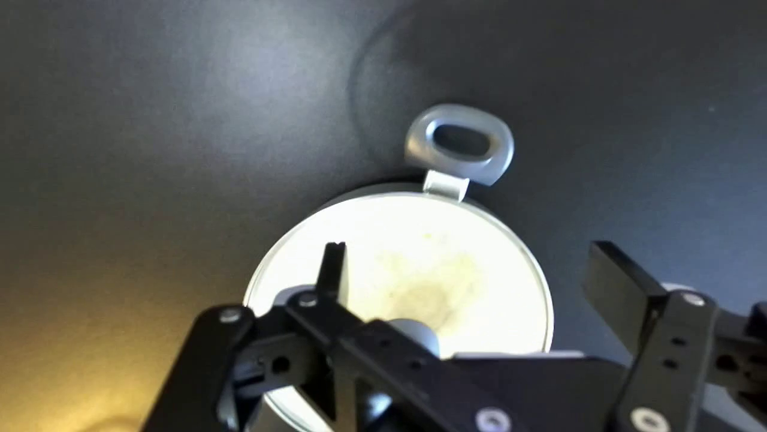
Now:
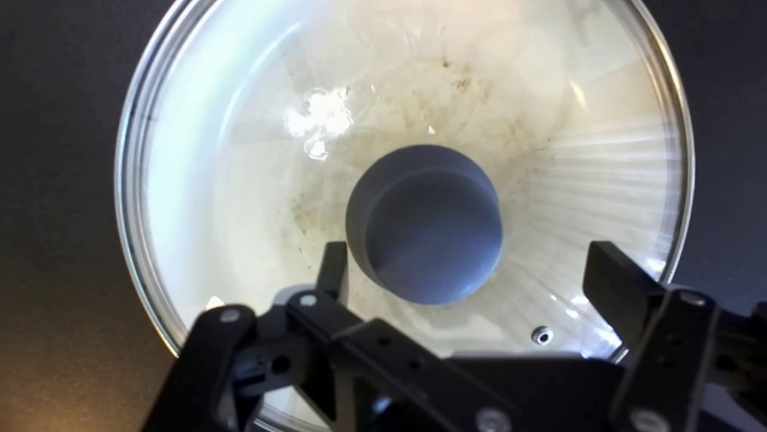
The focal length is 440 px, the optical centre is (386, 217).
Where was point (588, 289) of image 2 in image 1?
on the gripper
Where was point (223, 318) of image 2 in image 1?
on the gripper
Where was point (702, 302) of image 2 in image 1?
on the gripper
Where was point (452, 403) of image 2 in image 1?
on the gripper
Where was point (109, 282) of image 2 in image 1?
hidden
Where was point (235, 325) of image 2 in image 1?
on the gripper
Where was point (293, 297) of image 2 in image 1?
on the gripper
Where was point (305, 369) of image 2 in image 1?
on the gripper
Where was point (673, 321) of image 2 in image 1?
on the gripper
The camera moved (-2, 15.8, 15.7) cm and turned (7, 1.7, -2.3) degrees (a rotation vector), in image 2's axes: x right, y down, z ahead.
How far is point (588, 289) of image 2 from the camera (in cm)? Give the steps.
Same point in image 1: it moves with the camera, so can't triangulate
Estimated depth ~ 16.0 cm
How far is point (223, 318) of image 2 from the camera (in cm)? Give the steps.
Same point in image 1: it moves with the camera, so can't triangulate
Estimated depth ~ 10.6 cm
